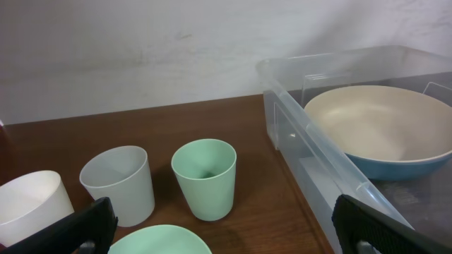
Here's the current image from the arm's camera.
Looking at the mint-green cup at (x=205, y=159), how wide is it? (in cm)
6.5 centimetres

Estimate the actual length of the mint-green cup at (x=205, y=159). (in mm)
101 millimetres

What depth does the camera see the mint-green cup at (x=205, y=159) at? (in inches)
12.4 inches

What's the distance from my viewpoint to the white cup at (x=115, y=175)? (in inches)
12.2 inches

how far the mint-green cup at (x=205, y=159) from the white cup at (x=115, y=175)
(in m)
0.124 metres

